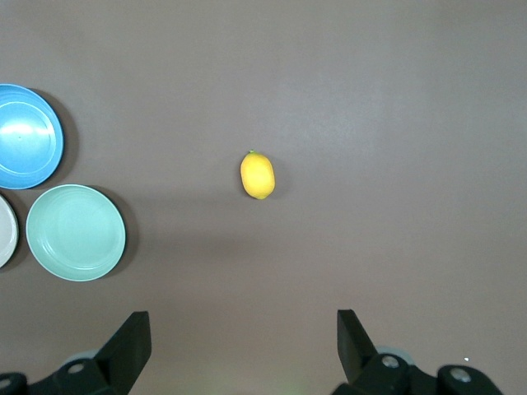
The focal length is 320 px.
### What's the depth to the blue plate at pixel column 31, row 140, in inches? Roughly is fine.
Maybe 24 inches.

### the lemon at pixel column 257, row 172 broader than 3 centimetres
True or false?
True.

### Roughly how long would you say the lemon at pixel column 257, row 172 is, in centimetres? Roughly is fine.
About 9 centimetres, I think.

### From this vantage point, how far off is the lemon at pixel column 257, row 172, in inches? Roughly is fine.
23 inches or so.

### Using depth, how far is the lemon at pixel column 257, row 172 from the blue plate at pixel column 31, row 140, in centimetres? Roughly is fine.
Roughly 45 centimetres.

